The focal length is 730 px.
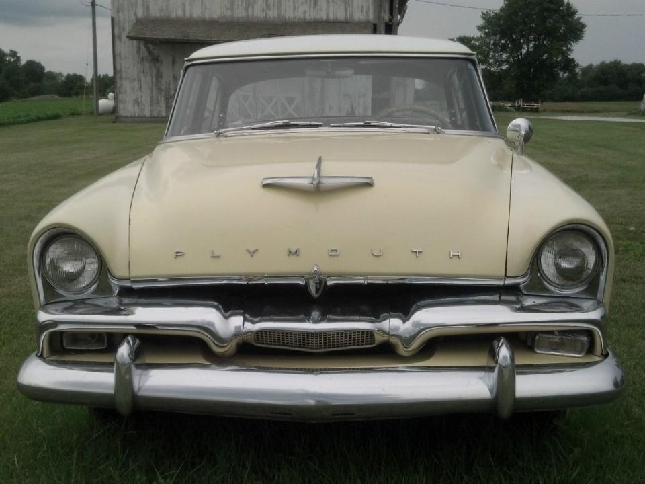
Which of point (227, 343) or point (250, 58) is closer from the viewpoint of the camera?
point (227, 343)

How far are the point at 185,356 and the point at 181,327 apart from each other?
0.47 ft

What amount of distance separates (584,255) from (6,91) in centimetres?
7355

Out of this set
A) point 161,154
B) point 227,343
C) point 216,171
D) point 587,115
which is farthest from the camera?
point 587,115

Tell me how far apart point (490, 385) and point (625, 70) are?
70486 mm

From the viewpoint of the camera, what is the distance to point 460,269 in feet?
7.16

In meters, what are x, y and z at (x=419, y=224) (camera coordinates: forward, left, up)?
(2.23, -0.30, 0.05)

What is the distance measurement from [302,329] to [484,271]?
1.89 feet

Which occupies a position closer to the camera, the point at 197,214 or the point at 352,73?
the point at 197,214

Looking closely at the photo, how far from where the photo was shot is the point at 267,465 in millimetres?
2541

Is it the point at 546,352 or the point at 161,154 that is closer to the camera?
the point at 546,352

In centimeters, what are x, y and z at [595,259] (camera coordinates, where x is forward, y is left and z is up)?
(225, -84, -5)

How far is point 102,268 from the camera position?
7.63 ft

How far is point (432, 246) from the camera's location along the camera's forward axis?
2.20 meters

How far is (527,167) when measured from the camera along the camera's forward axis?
2.68 meters

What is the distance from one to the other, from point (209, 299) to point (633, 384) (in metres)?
2.03

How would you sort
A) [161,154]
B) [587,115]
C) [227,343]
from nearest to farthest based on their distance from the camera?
[227,343], [161,154], [587,115]

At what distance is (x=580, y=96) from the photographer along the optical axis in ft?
195

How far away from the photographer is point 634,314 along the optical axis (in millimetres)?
4270

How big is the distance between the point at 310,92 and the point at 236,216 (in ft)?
4.11

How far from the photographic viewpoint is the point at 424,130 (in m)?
3.17

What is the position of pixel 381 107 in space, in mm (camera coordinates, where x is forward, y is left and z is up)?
(3350, -269, 617)

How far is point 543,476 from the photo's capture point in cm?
244
